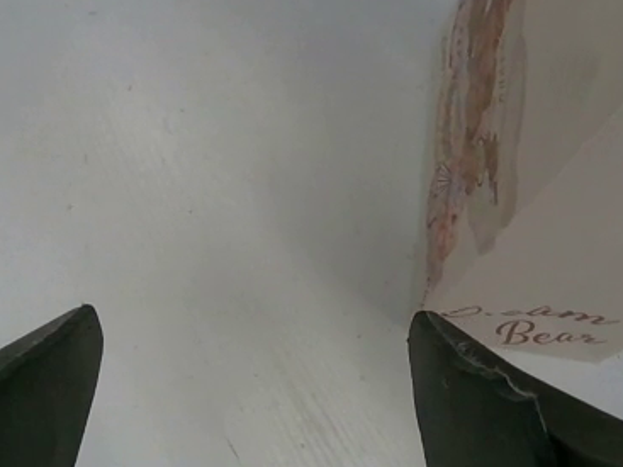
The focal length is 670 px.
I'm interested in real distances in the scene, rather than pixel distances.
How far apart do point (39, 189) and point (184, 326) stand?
0.124 m

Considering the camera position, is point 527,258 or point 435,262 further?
point 435,262

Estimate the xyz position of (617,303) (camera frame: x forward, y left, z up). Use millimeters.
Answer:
(302, -137, -31)

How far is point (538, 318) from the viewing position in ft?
1.090

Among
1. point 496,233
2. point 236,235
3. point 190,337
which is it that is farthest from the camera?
point 236,235

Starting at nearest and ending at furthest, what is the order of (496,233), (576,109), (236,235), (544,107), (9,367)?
(9,367) < (576,109) < (544,107) < (496,233) < (236,235)

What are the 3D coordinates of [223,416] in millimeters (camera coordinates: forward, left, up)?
(353, 48, -99)

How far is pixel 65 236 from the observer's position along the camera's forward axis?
0.384 meters

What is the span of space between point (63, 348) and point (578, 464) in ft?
0.299

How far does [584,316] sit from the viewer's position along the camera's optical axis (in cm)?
32.4

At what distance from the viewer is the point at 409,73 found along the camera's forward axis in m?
0.450

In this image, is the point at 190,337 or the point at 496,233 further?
the point at 190,337

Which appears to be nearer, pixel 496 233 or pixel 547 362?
pixel 496 233

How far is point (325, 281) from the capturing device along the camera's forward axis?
1.272 feet

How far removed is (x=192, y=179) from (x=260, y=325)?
101 millimetres

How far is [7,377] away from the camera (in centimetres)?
9.9

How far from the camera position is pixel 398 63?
452 mm

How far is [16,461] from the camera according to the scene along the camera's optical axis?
0.327 feet

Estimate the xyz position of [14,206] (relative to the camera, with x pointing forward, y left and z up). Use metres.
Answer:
(0.388, 0.177, 0.016)

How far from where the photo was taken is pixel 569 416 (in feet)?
0.293

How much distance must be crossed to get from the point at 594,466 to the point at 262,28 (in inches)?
16.66

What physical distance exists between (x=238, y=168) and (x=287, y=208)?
0.131 feet

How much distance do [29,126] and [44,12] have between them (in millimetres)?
89
